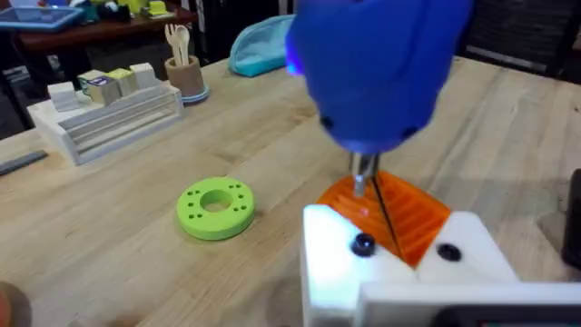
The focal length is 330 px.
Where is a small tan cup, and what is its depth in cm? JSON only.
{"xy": [184, 75], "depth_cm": 57.5}
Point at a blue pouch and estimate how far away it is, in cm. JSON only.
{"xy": [257, 51], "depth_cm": 70.0}
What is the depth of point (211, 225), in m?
0.35
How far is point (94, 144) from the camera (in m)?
0.47
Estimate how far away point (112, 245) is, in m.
0.35
